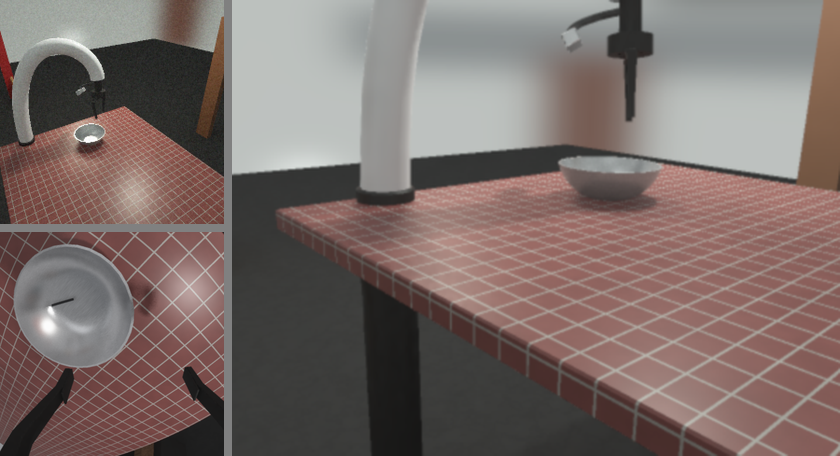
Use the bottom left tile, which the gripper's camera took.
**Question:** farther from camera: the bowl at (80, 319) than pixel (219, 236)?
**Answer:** yes

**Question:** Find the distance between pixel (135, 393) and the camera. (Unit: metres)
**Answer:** 0.339 metres or so.

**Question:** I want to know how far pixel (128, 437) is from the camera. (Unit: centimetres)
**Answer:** Approximately 43.7 centimetres.

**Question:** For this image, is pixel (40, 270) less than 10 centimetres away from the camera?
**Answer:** no

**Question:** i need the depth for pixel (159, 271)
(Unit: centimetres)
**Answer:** Maybe 21.5 centimetres.

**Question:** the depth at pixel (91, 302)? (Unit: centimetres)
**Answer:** Roughly 25.1 centimetres.

